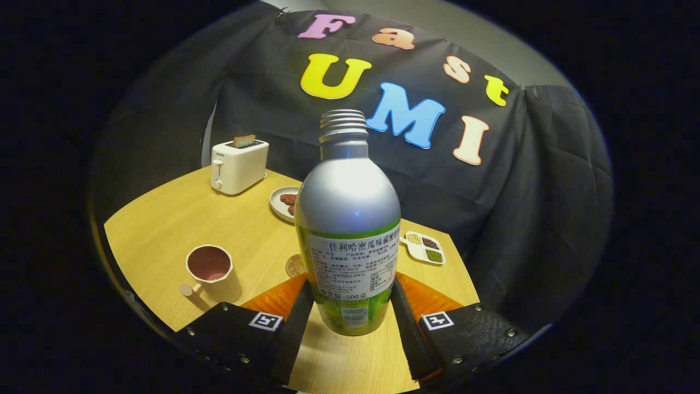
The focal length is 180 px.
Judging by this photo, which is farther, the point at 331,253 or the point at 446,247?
the point at 446,247

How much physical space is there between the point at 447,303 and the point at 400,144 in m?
0.77

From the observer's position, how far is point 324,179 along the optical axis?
0.283 feet

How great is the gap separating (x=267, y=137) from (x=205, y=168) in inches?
14.58

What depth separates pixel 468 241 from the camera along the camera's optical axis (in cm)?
80.3

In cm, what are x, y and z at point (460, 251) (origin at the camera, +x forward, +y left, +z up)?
(83.5, -58.2, -30.0)

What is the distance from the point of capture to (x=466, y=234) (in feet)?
2.61

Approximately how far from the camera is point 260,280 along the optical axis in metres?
0.29

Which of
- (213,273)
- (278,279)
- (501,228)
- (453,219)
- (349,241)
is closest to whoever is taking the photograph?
(349,241)

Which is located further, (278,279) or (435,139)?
(435,139)

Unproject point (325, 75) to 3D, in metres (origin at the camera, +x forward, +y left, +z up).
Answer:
(0.621, 0.140, 0.699)

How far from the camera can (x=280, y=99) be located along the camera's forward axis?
683 millimetres

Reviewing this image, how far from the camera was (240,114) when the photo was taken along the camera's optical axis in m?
0.72

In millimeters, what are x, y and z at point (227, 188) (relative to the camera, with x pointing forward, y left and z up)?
(469, 408, 59)

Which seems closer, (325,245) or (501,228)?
(325,245)

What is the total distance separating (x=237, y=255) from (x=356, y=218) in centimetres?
37.7

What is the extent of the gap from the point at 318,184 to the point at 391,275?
8.0cm

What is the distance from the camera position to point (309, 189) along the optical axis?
0.09 metres

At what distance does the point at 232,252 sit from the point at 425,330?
41.1 centimetres

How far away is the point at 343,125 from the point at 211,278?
1.127ft

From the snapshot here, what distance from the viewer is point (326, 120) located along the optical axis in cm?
8.9

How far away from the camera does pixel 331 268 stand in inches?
3.54

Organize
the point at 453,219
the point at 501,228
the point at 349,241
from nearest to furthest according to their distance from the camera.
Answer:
the point at 349,241 < the point at 501,228 < the point at 453,219
